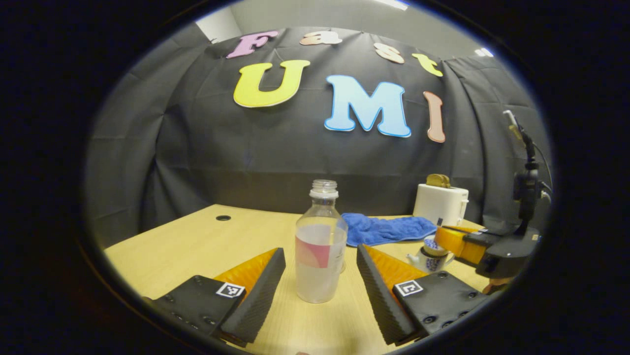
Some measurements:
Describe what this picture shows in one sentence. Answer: A fisheye view shows two gripper fingers in front of a clear plastic bottle on a wooden table, with a blue cloth, a white toaster and a small teapot behind it and colourful letters on a black curtain.
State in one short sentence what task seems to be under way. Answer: The gripper seems to be reaching for the bottle to pick it up.
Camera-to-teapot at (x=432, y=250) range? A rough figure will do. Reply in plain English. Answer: Seen from the camera, the teapot at (x=432, y=250) lies at a depth of 18 cm.
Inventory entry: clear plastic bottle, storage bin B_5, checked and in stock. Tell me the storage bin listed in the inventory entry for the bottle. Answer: The bottle is listed in storage bin B_5.
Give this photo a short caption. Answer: Gripper approaching a bottle on a table
